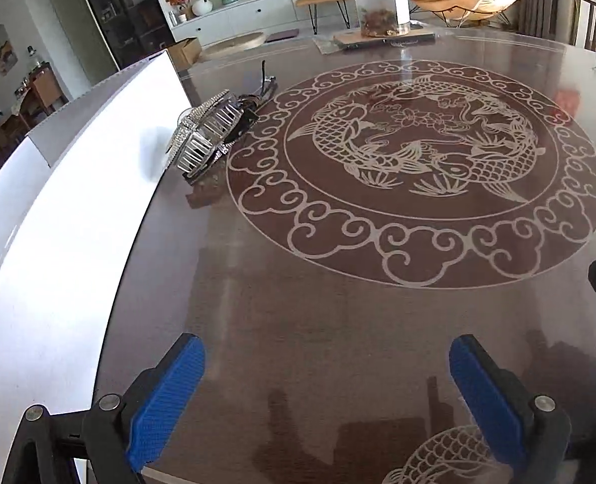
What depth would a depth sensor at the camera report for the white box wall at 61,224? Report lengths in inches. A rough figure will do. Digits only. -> 6
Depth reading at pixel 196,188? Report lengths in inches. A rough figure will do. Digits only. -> 10
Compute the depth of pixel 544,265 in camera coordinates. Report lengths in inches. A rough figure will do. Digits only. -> 6
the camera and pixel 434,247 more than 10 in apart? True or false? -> False.
